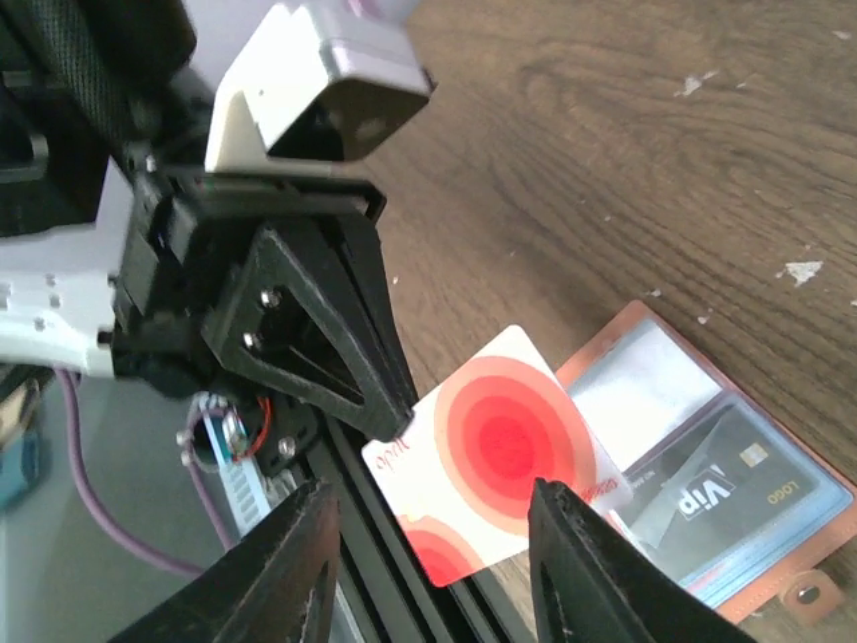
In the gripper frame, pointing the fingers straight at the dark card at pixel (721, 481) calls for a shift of 5.9 in to the right and 4.7 in down.
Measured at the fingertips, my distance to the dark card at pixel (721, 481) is 9.3 in.
